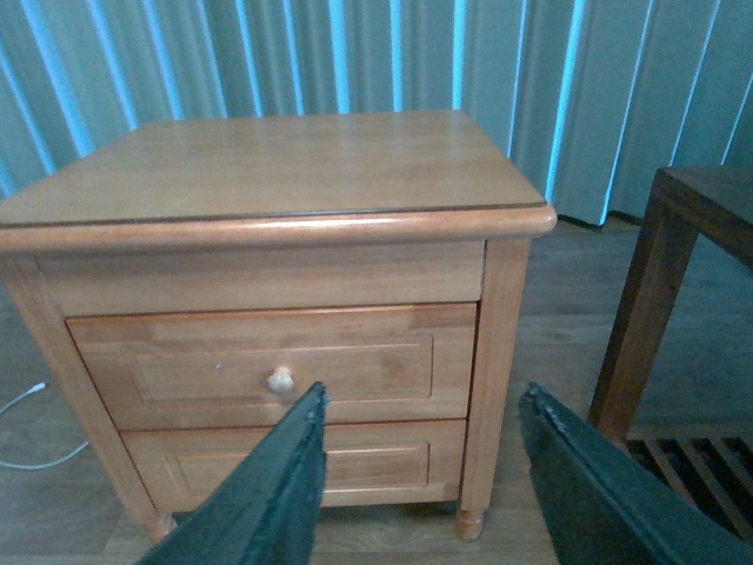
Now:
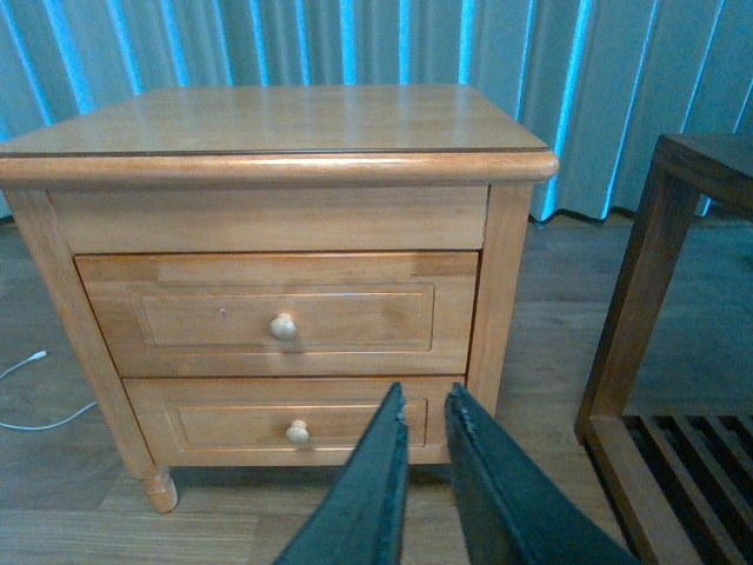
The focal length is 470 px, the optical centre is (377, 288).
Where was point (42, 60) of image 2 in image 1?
[33, 85]
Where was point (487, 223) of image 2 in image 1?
[485, 275]
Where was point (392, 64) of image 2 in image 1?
[385, 78]
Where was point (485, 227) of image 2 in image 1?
[483, 280]
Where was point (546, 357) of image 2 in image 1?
[548, 374]
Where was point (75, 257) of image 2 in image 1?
[67, 319]
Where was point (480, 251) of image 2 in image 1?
[478, 302]
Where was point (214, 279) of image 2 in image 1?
[209, 337]
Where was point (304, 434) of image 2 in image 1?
hidden
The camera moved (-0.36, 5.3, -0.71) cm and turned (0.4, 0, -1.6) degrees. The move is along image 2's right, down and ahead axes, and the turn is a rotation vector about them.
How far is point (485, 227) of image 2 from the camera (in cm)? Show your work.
Match in image 1: (483, 280)
Lens distortion: small
Without the rotation = (483, 280) rotated by (-0.4, 0, 1.6) degrees = (483, 286)
Parallax in y = 286 - 227 = 59 px
Pixels from centre = 286 - 288 = -2 px
Depth = (focal length * move down - pixels from centre * move ahead) / parallax = (470 * 5.3 - (-2) * (-0.71)) / 59 = (2491 - 1.42) / 59 = 2489.58 / 59 = 42.2 cm
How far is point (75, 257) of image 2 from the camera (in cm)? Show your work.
Match in image 1: (67, 319)
Lens distortion: small
Without the rotation = (67, 319) rotated by (-0.4, 0, 1.6) degrees = (66, 314)
Parallax in y = 314 - 257 = 57 px
Pixels from centre = 314 - 288 = 26 px
Depth = (focal length * move down - pixels from centre * move ahead) / parallax = (470 * 5.3 - 26 * (-0.71)) / 57 = (2491 - (-18.46)) / 57 = 2509.46 / 57 = 44.0 cm
